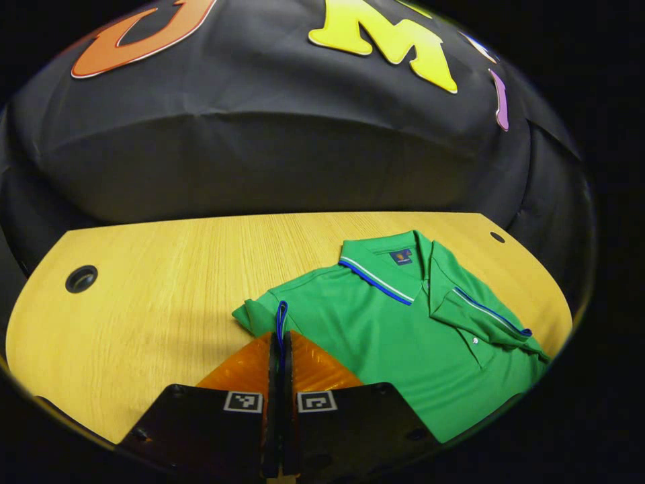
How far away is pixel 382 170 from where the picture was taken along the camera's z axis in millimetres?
344

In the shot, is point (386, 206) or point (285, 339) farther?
point (386, 206)

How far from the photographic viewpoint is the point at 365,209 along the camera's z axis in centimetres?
38.4

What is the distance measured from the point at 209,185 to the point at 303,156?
14.0cm

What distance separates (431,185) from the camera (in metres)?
0.41

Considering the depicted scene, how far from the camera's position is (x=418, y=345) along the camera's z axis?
164 mm

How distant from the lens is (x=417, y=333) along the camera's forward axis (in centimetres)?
17.6

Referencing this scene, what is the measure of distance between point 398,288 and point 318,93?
0.30 metres

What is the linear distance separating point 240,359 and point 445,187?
0.52 metres

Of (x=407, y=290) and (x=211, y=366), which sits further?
(x=407, y=290)

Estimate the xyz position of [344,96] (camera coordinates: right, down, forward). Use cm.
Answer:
(4.4, -23.8, 24.4)

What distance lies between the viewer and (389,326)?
182 mm

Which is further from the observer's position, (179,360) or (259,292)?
(259,292)

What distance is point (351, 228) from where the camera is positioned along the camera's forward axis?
310mm

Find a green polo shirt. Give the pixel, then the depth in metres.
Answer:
(392, 330), 0.178 metres

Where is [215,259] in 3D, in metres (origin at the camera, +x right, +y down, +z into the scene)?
(-0.113, 0.021, 0.207)

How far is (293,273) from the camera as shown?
21.0 centimetres

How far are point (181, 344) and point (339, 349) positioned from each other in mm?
124
